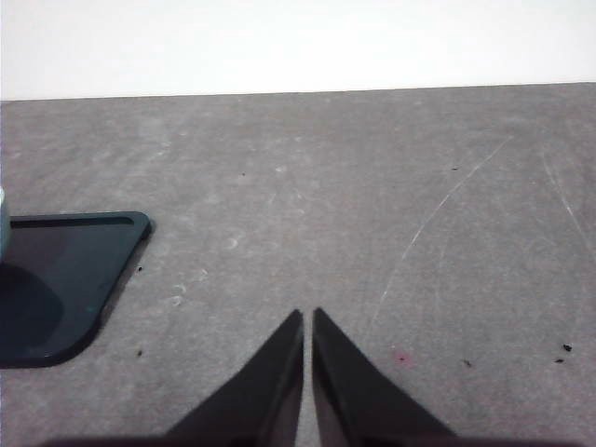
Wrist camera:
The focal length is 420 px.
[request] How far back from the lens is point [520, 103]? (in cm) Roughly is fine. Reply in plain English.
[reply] About 61 cm from the camera.
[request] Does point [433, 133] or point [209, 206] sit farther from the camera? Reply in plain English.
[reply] My answer is point [433, 133].
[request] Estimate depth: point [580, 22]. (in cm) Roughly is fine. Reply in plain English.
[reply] It's about 63 cm away.
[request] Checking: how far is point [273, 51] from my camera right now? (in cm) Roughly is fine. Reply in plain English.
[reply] Approximately 66 cm.
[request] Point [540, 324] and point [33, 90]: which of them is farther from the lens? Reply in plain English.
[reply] The more distant is point [33, 90].
